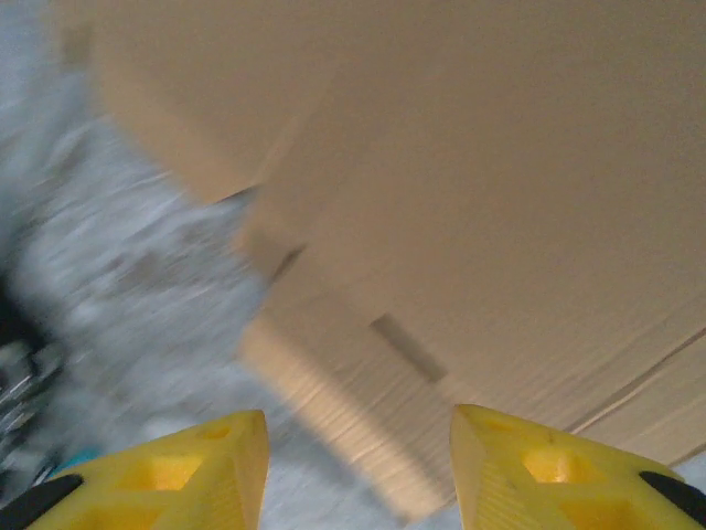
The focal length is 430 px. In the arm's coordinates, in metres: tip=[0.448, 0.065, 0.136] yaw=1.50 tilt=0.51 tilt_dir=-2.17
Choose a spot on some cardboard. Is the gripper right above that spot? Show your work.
Cardboard: at (496, 166)
Going straight down, the gripper lands at: (467, 298)
Offset right in the picture ≈ 0.011 m
Offset up in the picture ≈ 0.058 m
Picture right, in the arm's axes = (cos(yaw), sin(yaw)) = (cos(1.50), sin(1.50)) = (0.071, 0.997)
Picture up, in the arm's axes = (-sin(yaw), cos(yaw)) = (-0.997, 0.071)
Move = offset right × picture right + offset up × picture up = 0.011 × (0.071, 0.997) + 0.058 × (-0.997, 0.071) = (-0.057, 0.015) m
Goal = tip + move = (0.448, 0.065) + (-0.057, 0.015) = (0.391, 0.080) m
Distance to move = √((-0.057)² + 0.015²) = 0.059 m
Lined up (within 0.02 m)? 0.059 ≥ 0.02, so no
